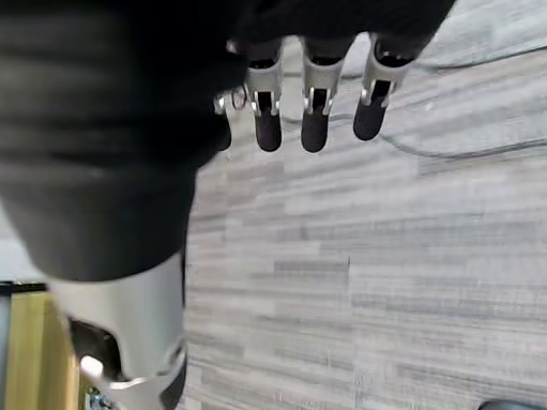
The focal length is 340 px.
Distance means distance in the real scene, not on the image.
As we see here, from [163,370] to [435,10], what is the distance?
9.5 cm

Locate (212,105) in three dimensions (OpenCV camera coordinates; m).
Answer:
(-0.011, -0.018, 0.061)

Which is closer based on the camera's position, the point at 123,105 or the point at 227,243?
the point at 123,105

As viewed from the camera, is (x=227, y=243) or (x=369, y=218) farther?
(x=227, y=243)

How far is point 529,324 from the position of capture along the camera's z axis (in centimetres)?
54.0

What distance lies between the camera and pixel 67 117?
0.045 meters

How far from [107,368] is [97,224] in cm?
3.4

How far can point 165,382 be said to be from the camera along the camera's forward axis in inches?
2.95

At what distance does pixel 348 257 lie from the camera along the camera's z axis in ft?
2.343

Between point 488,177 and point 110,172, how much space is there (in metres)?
0.667

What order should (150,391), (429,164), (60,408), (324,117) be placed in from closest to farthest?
(150,391) < (324,117) < (429,164) < (60,408)

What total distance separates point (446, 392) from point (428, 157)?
408mm

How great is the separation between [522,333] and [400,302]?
17.9 centimetres

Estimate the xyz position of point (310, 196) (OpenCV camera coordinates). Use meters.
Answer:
(0.085, -0.020, 0.782)

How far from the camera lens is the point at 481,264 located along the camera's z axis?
585 millimetres

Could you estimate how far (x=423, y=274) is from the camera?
0.631 meters

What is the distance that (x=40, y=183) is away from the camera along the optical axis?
0.152 ft

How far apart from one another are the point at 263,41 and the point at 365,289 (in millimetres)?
670

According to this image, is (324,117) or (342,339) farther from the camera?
(342,339)

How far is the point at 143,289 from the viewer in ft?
0.193

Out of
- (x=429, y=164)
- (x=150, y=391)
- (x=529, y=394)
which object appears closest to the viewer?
(x=150, y=391)

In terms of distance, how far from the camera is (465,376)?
577mm

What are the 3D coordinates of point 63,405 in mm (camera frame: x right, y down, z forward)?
(-508, 485, 779)
